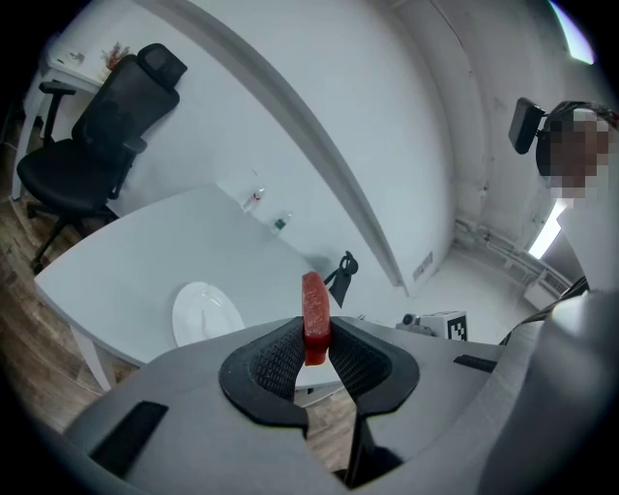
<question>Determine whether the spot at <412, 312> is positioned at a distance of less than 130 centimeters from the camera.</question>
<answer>No.</answer>
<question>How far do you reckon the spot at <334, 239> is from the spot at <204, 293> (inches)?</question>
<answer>48.5 inches.</answer>
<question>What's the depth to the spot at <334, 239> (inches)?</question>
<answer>54.3 inches.</answer>
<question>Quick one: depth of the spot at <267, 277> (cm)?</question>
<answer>48.7 centimeters.</answer>
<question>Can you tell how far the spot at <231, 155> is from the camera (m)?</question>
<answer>0.773 meters.</answer>
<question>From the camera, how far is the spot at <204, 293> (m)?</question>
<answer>0.221 meters.</answer>
